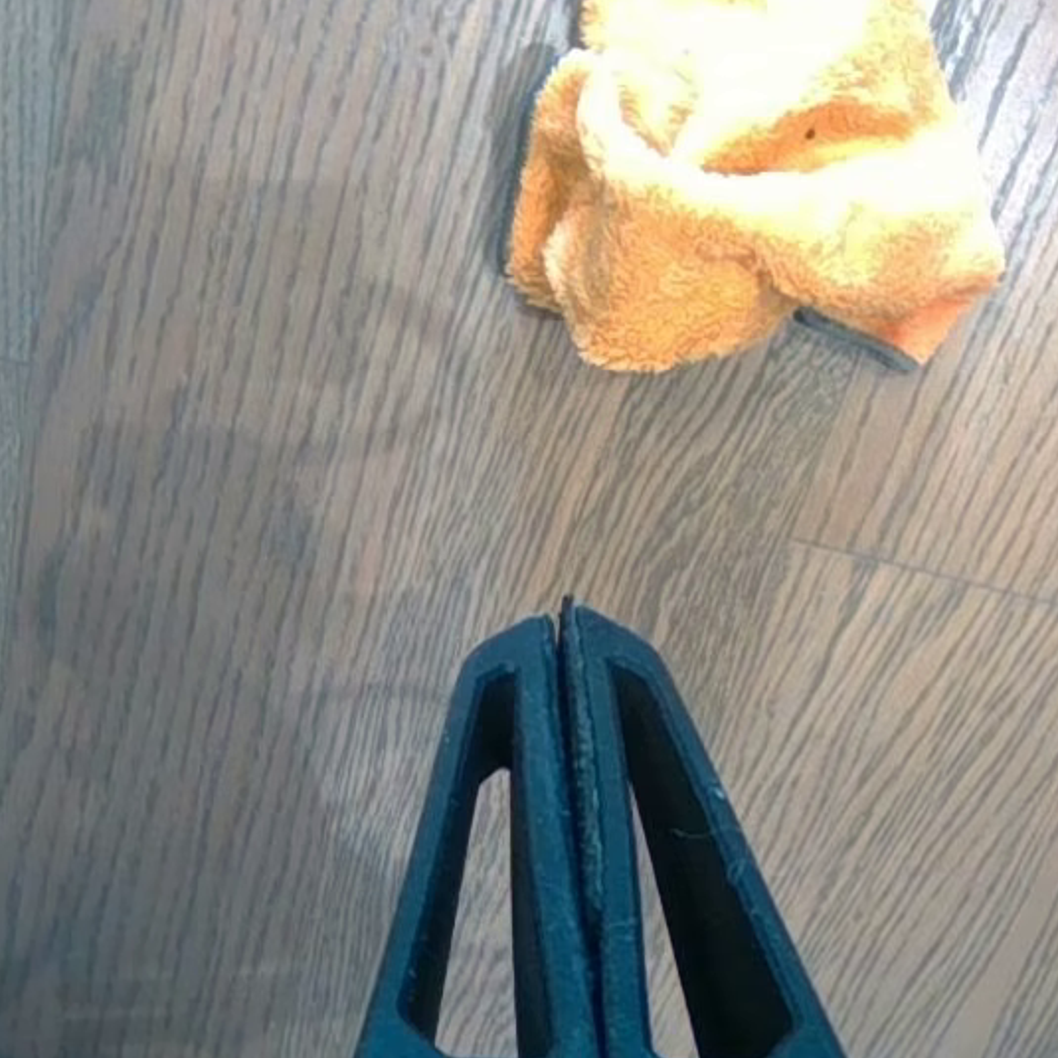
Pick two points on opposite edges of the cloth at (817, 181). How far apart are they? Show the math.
Real span: about 12.7 cm
Edge pixels: (519, 181), (987, 181)
Span in pixels = 987 - 519 = 468 px
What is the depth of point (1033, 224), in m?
0.377
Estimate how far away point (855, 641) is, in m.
0.438
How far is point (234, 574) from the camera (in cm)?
44.0
